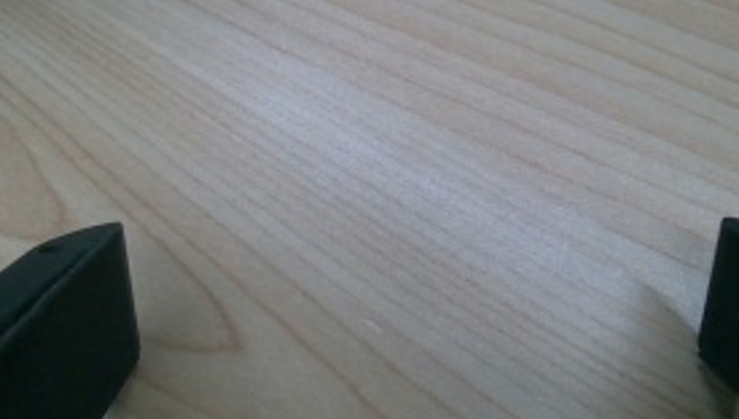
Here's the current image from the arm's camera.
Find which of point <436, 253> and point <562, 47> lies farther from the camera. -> Probably point <562, 47>.
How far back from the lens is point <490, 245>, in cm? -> Maybe 11.6 centimeters.
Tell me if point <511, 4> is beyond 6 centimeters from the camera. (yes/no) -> Yes.
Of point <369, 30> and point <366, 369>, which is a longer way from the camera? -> Looks like point <369, 30>.
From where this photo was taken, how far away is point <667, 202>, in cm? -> Roughly 11.9 centimeters from the viewpoint.
